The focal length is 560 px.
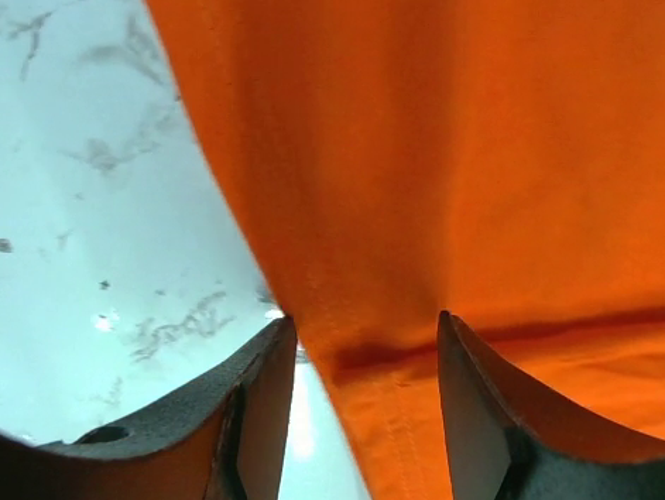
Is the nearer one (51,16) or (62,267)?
(51,16)

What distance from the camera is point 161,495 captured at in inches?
2.24

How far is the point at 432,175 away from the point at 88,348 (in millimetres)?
116

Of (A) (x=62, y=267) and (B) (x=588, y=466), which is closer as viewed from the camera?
(B) (x=588, y=466)

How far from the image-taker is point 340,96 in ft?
0.404

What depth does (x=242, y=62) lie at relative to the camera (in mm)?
120

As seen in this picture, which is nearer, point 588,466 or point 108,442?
point 588,466

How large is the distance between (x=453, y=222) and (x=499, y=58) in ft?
0.134

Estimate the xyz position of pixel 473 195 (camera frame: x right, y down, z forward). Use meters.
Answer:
(0.035, -0.013, 0.135)

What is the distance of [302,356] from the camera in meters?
0.169

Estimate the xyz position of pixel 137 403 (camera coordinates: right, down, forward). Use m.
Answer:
(-0.064, 0.050, 0.185)

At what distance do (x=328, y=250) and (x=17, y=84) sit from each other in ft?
0.262

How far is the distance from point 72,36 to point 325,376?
110 mm

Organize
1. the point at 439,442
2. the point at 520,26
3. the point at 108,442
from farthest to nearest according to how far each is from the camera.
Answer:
the point at 439,442 → the point at 520,26 → the point at 108,442

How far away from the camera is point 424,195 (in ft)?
0.442

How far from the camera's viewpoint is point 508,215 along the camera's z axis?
138mm

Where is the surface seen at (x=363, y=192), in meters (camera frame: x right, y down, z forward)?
(0.008, -0.014, 0.135)

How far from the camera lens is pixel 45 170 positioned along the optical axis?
0.139 metres

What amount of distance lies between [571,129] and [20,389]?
18.1cm

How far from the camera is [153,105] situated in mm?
128

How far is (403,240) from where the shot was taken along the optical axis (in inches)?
5.59

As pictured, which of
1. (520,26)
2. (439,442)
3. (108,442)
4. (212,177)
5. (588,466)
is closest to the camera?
(588,466)

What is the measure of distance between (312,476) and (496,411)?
13.9 centimetres
